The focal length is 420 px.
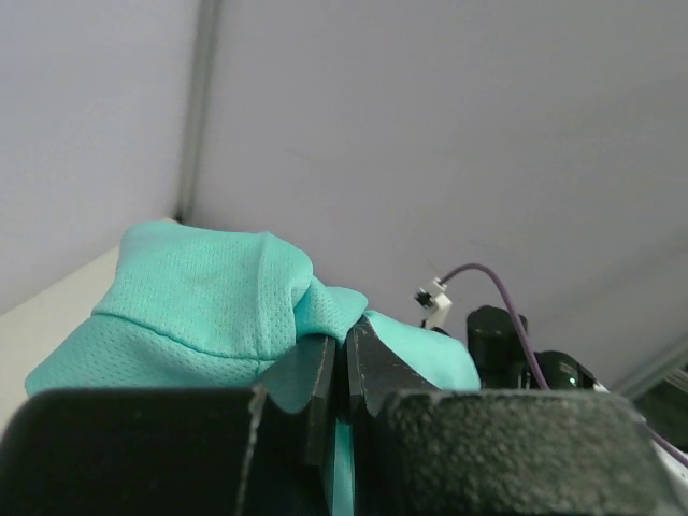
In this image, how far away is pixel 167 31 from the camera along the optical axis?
28.12 inches

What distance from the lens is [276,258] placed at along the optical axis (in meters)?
0.13

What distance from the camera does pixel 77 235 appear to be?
78.7 centimetres

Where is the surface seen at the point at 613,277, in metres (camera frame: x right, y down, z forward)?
(0.482, 0.025, 0.732)

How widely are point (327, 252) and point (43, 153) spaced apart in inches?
21.01

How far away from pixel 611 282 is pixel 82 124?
920 mm

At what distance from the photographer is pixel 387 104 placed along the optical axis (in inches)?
28.47

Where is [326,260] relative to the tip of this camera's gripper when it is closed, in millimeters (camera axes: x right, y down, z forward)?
(-29, -24, 802)

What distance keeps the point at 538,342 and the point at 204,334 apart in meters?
0.88

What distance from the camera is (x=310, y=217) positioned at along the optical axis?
35.85 inches

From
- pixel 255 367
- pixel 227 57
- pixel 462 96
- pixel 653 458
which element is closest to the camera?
pixel 653 458

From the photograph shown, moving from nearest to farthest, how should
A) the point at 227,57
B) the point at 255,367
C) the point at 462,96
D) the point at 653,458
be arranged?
the point at 653,458
the point at 255,367
the point at 462,96
the point at 227,57

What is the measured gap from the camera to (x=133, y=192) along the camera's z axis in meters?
0.87

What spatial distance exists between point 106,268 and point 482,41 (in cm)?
77.8

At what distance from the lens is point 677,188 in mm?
625

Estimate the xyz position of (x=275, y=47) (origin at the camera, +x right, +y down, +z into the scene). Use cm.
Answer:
(-11.2, -38.1, 74.4)

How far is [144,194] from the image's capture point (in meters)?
0.90

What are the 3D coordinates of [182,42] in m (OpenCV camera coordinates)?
(-0.283, -0.400, 0.761)

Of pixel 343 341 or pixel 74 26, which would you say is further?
pixel 74 26

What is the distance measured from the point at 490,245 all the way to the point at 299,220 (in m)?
0.40

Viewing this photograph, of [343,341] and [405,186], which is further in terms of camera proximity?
[405,186]

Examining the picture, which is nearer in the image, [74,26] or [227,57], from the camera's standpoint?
[74,26]

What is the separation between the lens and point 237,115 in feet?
2.78

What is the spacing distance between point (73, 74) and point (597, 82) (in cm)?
74.5

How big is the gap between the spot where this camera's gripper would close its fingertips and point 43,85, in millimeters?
627

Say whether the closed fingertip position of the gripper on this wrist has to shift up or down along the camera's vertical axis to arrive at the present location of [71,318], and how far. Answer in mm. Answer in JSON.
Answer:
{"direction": "down", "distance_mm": 78}

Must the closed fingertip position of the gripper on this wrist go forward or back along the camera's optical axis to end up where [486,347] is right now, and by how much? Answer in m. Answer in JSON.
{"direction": "forward", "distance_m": 0.327}
